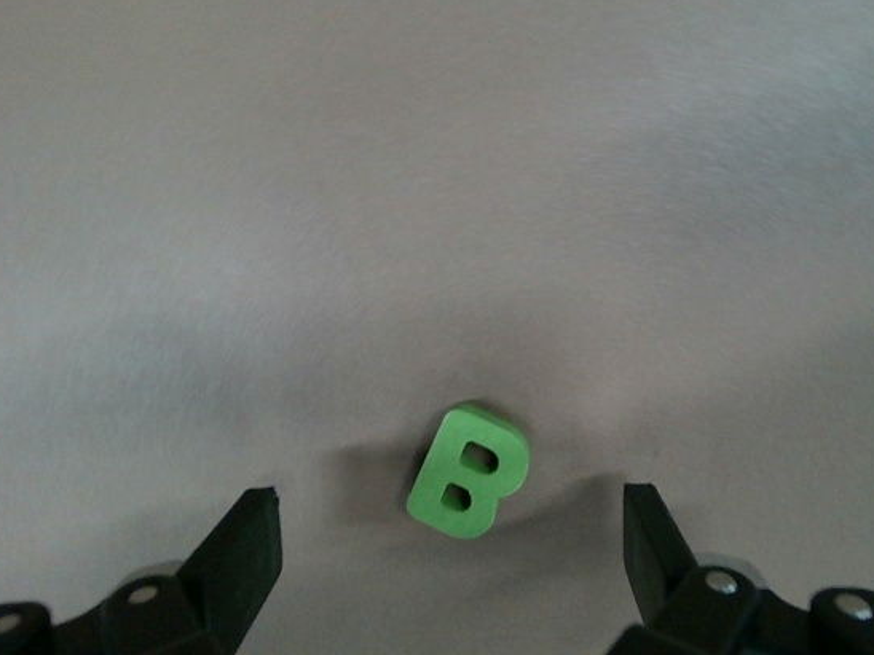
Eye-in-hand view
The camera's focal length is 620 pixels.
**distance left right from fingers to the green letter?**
0.7 cm right

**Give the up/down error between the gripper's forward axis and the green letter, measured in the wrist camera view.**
1.3 cm up

